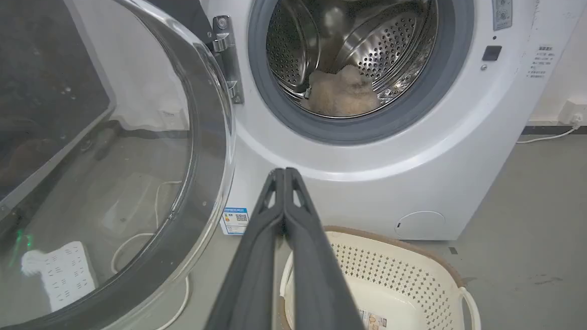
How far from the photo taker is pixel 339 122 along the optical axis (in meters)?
0.504

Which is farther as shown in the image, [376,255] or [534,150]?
[534,150]

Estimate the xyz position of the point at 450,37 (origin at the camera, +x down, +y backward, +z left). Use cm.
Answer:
(-19.2, -36.4, -23.7)

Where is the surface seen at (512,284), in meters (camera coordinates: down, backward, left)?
(0.281, -0.564, -0.512)

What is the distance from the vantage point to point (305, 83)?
78.8 cm

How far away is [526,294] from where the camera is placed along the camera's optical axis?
54.4cm

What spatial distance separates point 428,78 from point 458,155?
0.523 ft

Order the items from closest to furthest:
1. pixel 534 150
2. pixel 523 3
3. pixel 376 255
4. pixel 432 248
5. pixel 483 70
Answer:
pixel 523 3, pixel 483 70, pixel 376 255, pixel 432 248, pixel 534 150

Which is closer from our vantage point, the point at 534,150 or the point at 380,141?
the point at 380,141

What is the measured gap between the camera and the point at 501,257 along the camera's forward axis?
61.8 centimetres

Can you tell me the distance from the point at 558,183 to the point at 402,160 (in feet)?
2.431

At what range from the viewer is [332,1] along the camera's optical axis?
648 millimetres

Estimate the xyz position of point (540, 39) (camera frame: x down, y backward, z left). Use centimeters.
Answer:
(-17.8, -33.2, -35.2)

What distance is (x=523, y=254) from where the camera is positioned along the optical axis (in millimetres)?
621

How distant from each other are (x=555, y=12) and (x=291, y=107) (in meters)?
0.401

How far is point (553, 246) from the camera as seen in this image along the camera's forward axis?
2.063ft

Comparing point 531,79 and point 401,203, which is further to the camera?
point 401,203

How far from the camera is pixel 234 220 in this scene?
629 mm

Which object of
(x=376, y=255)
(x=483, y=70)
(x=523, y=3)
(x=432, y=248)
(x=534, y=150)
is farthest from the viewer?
(x=534, y=150)

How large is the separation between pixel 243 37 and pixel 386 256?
49.8 cm

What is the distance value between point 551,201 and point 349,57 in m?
0.771

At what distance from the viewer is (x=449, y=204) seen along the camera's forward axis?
54.7 centimetres

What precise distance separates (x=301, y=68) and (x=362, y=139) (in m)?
0.400
